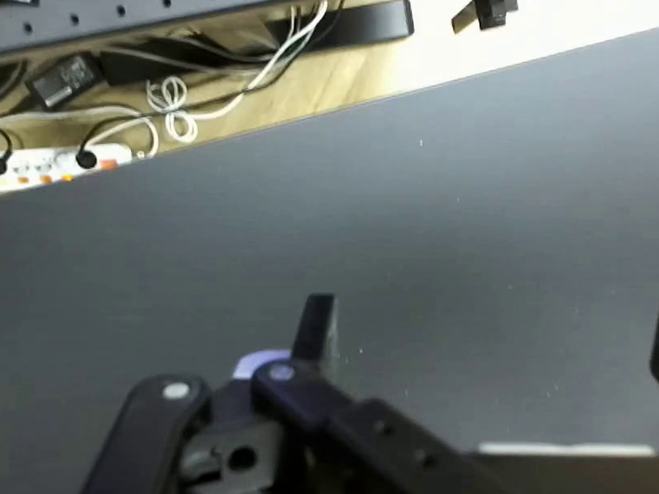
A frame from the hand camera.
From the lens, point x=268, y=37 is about 4 ft away.
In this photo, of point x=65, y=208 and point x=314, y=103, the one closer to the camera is point x=65, y=208.
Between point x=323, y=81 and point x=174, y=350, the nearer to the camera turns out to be point x=174, y=350.
